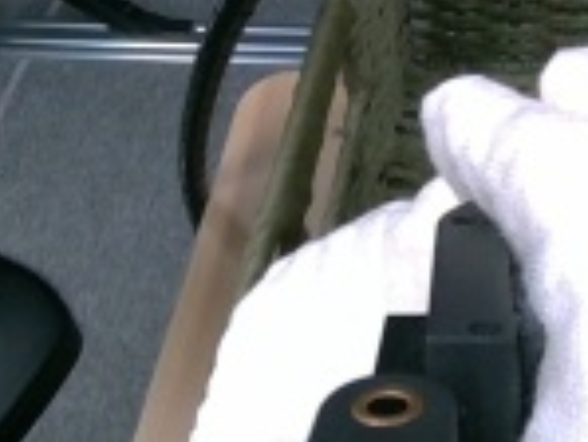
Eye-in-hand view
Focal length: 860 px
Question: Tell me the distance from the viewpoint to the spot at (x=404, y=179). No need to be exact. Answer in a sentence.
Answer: Relative to the camera, the spot at (x=404, y=179) sits at a depth of 36 cm.

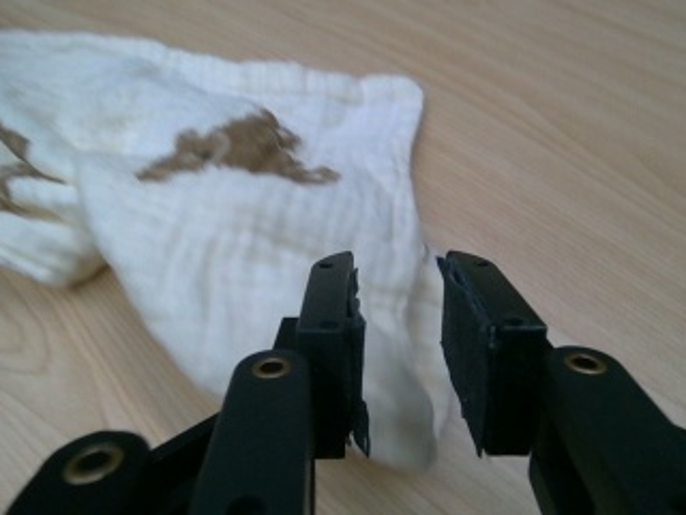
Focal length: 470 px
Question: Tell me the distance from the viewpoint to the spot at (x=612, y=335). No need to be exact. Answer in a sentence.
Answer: Relative to the camera, the spot at (x=612, y=335) sits at a depth of 17 cm.

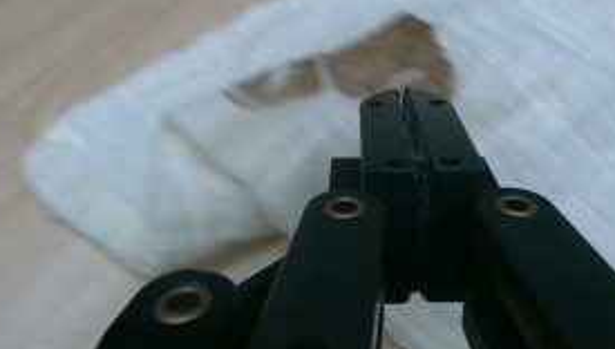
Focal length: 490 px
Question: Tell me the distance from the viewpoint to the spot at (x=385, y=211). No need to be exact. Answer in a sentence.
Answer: Relative to the camera, the spot at (x=385, y=211) sits at a depth of 8 cm.

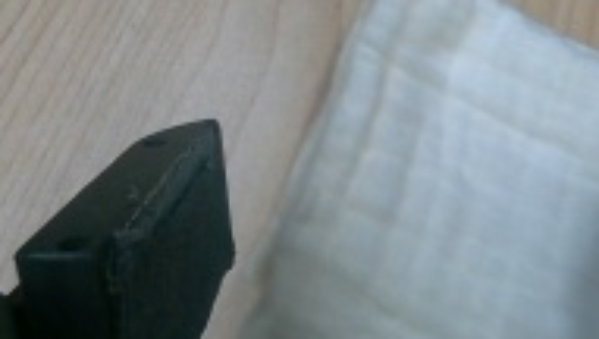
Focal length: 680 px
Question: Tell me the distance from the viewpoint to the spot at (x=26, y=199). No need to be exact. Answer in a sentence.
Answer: Relative to the camera, the spot at (x=26, y=199) sits at a depth of 15 cm.

